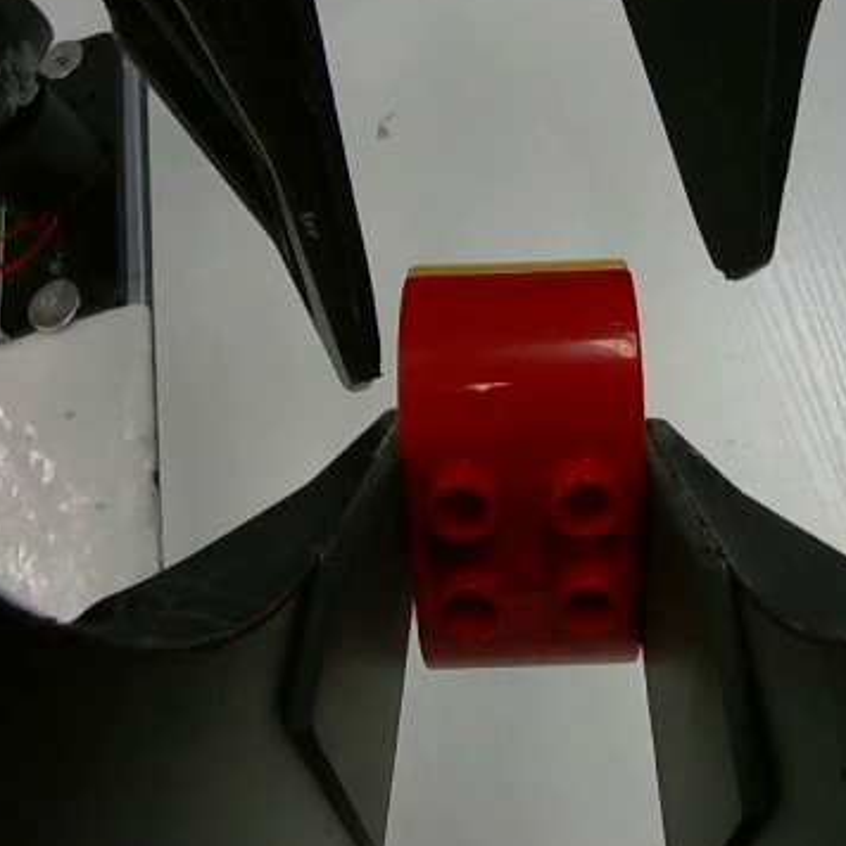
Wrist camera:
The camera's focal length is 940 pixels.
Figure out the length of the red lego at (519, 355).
~5.6 cm

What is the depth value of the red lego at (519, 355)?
~12.4 cm

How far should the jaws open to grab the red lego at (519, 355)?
~3.1 cm

